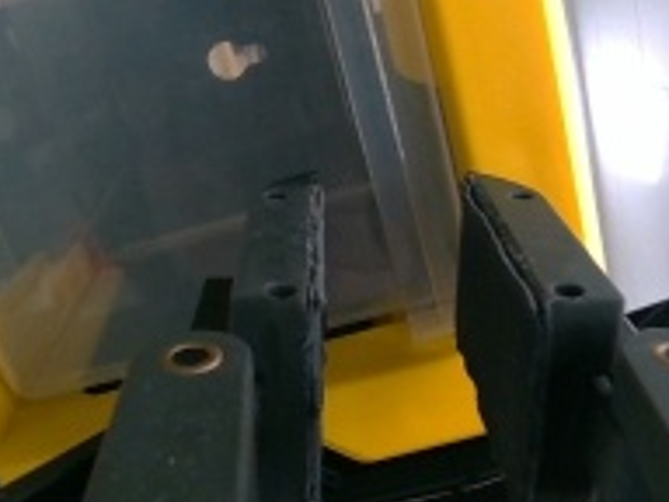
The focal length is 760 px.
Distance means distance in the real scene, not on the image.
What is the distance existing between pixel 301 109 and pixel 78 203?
32mm

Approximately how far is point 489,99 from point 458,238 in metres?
0.020

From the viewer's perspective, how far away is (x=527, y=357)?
0.073 metres

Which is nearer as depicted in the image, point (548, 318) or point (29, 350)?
point (548, 318)

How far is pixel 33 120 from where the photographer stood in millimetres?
95

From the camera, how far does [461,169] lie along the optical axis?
90mm

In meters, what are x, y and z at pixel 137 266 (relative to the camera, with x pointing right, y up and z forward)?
(-0.027, -0.002, 0.103)

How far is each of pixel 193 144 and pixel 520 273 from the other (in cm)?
4.5

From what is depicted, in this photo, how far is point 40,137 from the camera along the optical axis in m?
0.095

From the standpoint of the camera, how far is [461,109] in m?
0.093

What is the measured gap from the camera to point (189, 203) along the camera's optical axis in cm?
10.0

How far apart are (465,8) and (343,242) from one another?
34 millimetres

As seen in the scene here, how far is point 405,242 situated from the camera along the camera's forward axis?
95mm

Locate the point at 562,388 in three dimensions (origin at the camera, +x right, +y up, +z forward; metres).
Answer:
(0.021, -0.013, 0.073)

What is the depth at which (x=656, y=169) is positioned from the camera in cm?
286.0

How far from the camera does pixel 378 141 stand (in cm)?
9.0

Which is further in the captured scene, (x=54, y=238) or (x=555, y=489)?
(x=54, y=238)

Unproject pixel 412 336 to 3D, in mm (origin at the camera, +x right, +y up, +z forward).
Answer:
(10, -11, 100)

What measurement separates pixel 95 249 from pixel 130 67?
0.025 meters

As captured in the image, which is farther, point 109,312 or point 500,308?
point 109,312
